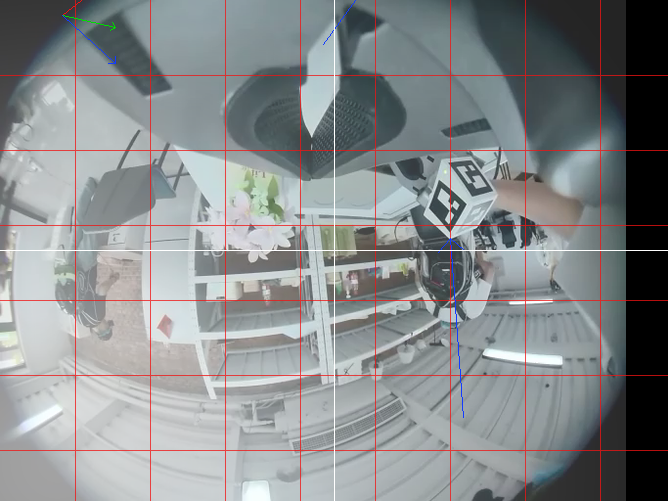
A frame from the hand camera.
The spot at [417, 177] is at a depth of 0.20 m.
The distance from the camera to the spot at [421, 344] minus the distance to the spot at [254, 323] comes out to 0.28 m.
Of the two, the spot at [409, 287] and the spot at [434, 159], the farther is the spot at [409, 287].
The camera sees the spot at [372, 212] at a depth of 0.65 m.
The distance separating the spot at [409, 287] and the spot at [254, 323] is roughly 2.12 m.
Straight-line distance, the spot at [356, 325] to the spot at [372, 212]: 1.73 m.
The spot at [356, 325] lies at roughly 1.85 m from the camera.
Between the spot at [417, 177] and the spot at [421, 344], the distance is 2.24 m.
